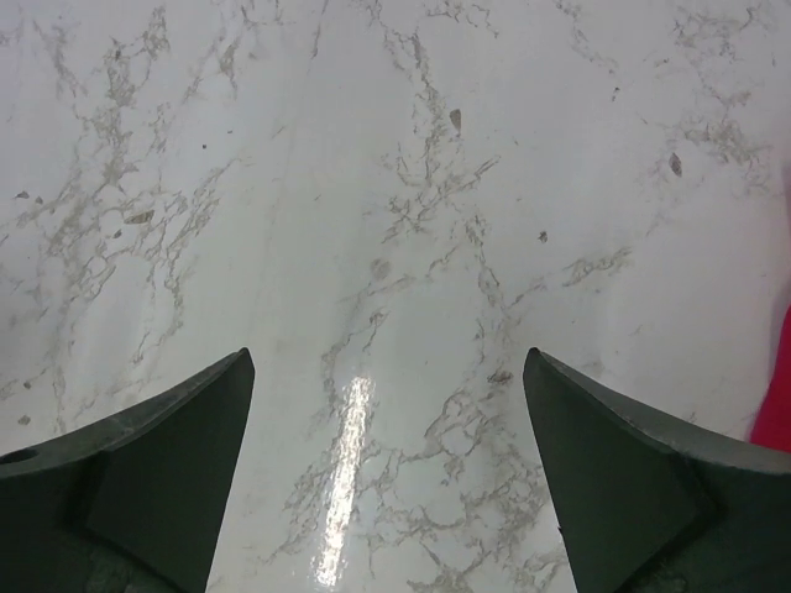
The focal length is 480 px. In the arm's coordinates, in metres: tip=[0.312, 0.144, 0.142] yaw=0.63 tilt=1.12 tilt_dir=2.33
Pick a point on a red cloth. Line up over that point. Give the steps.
Red cloth: pixel (773, 420)
Where the gripper would land: (451, 387)
Gap right in the image ≈ 0.151 m
Gap up in the image ≈ -0.020 m
Image right, in the arm's axes = (cos(yaw), sin(yaw)) = (cos(0.63), sin(0.63)) = (0.808, 0.589)
Image up, in the arm's axes = (-sin(yaw), cos(yaw)) = (-0.589, 0.808)
Move = gap right × image right + gap up × image up = 0.151 × (0.808, 0.589) + (-0.020) × (-0.589, 0.808) = (0.134, 0.073) m
New position = tip + move = (0.312, 0.144) + (0.134, 0.073) = (0.446, 0.217) m
Distance to move = √(0.134² + 0.073²) = 0.153 m
Lined up before the move (within 0.02 m)? 0.153 ≥ 0.02, so no
